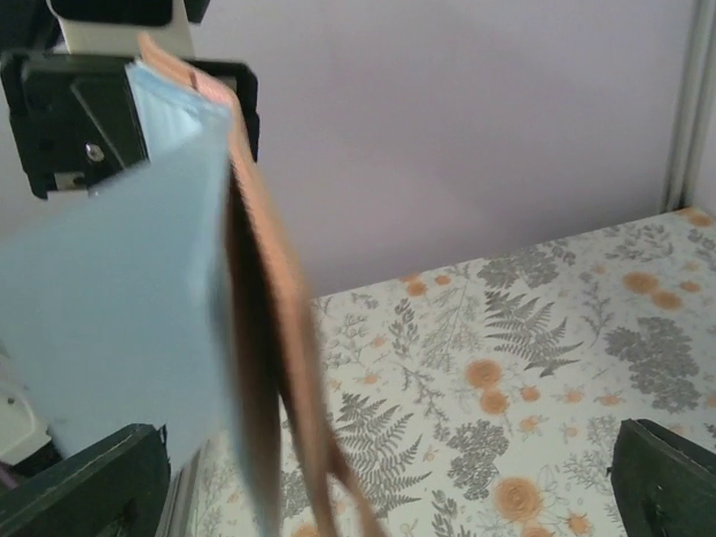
- less depth (the spot at pixel (x=498, y=487) vs the spot at pixel (x=426, y=133)): the spot at pixel (x=498, y=487)
- the spot at pixel (x=702, y=177) vs the spot at pixel (x=668, y=302) nearer: the spot at pixel (x=668, y=302)
- the spot at pixel (x=541, y=88) camera distance: 60.8 centimetres
